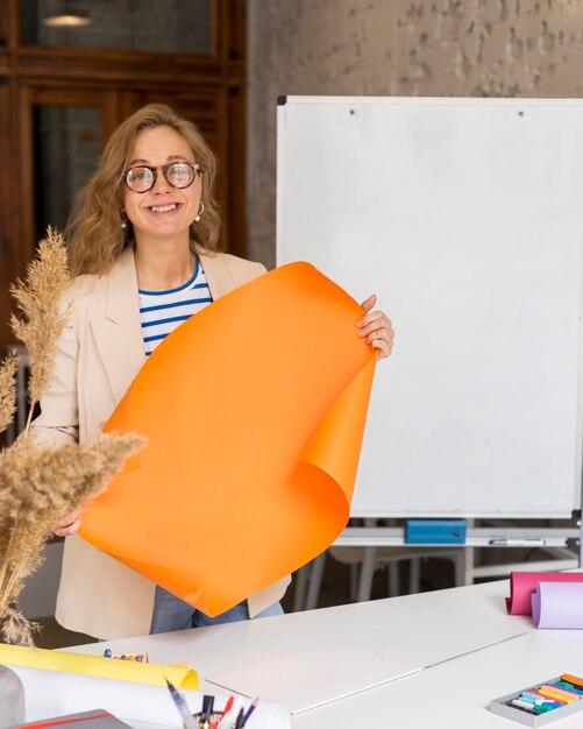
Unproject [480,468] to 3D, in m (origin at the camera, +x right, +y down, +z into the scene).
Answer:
(0.53, 0.29, 2.79)

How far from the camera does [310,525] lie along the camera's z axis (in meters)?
1.81

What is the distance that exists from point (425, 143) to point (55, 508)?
79.6 inches

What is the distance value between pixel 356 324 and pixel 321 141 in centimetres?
96

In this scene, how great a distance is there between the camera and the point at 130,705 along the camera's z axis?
4.04 ft

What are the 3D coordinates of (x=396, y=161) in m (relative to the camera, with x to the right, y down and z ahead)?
(0.29, -0.56, 2.76)

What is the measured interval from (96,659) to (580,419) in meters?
1.75

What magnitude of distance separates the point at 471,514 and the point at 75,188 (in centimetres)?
406

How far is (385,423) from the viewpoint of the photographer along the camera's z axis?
281 centimetres

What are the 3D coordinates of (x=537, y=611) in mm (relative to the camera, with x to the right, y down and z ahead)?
(449, 452, 1829)

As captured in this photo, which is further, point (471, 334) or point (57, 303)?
point (471, 334)

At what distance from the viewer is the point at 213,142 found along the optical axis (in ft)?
20.5

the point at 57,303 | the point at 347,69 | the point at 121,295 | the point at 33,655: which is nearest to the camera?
the point at 57,303

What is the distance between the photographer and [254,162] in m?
6.21

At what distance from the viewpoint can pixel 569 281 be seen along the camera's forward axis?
9.08 ft

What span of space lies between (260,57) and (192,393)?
4749mm

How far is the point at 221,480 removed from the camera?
1753 millimetres

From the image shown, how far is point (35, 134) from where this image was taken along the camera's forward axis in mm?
5992

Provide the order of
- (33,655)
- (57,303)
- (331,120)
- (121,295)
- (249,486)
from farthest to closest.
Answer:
(331,120)
(121,295)
(249,486)
(33,655)
(57,303)

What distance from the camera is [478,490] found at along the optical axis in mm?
2795

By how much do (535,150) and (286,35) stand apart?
328cm

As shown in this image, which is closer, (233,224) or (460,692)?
(460,692)

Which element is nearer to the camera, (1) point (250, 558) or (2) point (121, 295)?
(1) point (250, 558)
